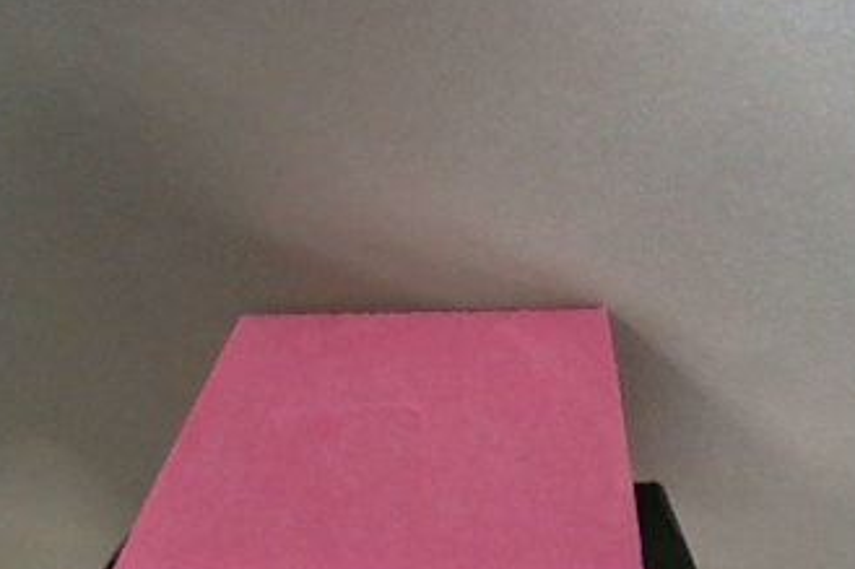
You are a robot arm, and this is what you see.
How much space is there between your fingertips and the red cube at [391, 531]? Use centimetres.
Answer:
The red cube at [391, 531] is located 4.9 centimetres from the end effector's fingertips.
